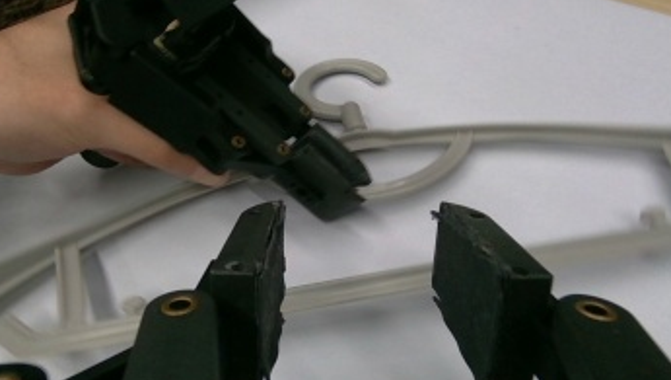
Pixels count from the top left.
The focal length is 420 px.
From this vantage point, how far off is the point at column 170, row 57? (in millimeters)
About 159 mm from the camera.
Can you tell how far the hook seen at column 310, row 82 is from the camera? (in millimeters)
The depth is 292 mm.
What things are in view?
A grey hanger, black gripper parts, part of a person's hand and arm, and a white surface are in view.
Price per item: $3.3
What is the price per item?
The price per item is $3.3.
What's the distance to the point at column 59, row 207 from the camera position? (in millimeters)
Estimated at 237 mm.
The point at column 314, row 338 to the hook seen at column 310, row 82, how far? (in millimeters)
Looks like 177 mm.
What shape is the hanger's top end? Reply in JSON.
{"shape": "curved hook"}
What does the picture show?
A hand-held black gripper is at a grey plastic clothes hanger on a white surface, with another gripper's black jaws in the foreground.
